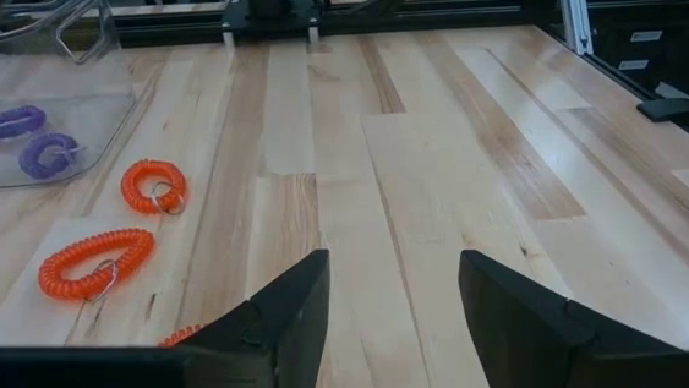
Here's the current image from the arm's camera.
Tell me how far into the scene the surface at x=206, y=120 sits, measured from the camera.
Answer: 0.367 metres
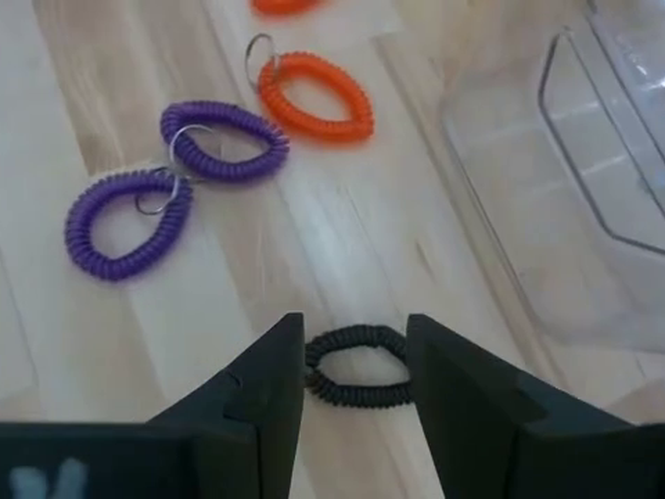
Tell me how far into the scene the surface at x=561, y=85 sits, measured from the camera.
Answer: 0.248 metres
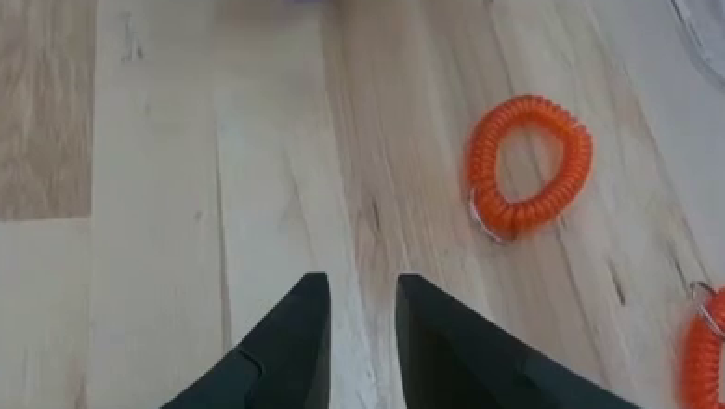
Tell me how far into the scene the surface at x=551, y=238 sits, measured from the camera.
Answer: 0.224 metres
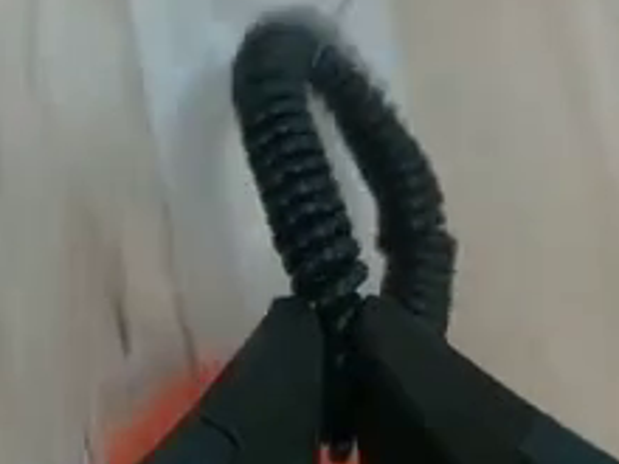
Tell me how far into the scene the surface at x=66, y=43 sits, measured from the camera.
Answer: 0.144 metres
